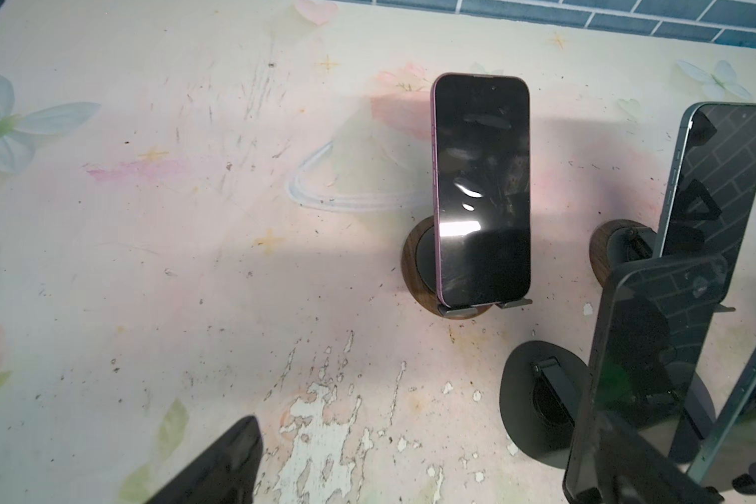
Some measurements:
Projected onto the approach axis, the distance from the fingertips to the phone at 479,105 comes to 17.6 centimetres.
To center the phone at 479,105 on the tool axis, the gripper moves 3.9 centimetres to the right and 5.9 centimetres up.
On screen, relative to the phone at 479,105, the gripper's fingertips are lower.
